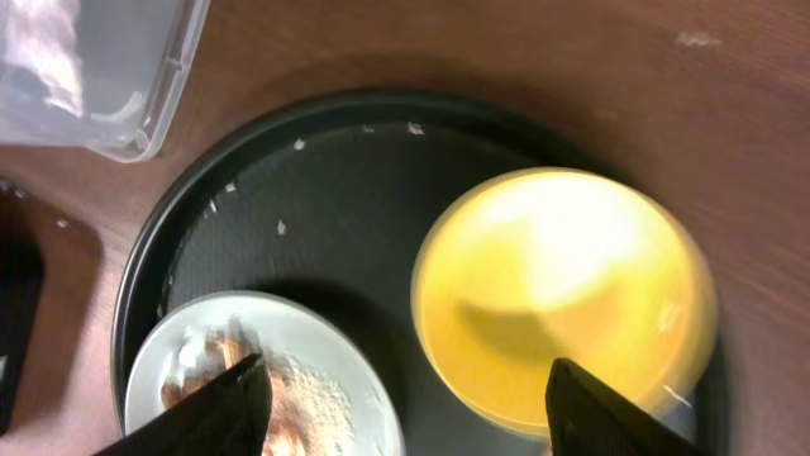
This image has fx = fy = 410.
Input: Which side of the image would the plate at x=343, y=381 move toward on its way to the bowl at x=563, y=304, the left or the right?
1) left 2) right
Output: 2
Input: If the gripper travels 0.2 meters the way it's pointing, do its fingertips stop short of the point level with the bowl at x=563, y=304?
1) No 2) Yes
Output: 1
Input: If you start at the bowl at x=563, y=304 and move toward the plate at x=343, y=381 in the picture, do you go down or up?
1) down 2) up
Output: 1
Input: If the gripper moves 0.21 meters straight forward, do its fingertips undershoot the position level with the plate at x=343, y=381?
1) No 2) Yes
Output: 1
